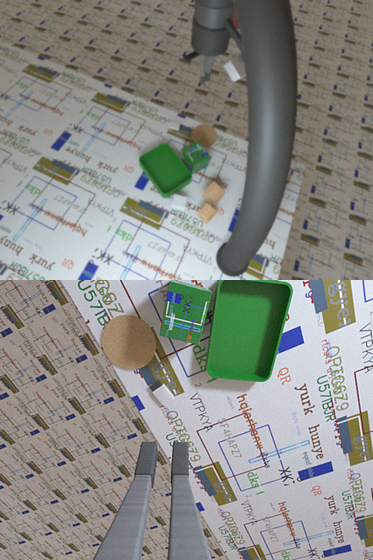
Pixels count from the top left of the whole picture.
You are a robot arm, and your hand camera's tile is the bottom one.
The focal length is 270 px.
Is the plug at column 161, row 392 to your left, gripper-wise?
Yes

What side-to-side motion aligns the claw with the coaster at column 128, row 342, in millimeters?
Close to 87 millimeters to the left.

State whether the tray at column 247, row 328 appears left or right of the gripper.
For the tray at column 247, row 328, it's right.

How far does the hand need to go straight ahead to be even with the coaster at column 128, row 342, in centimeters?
Approximately 35.0 centimeters.

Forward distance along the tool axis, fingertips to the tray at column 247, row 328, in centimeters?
Roughly 34.9 centimeters ahead of the tips.

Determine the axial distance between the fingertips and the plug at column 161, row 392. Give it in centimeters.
Looks like 34.1 centimeters.

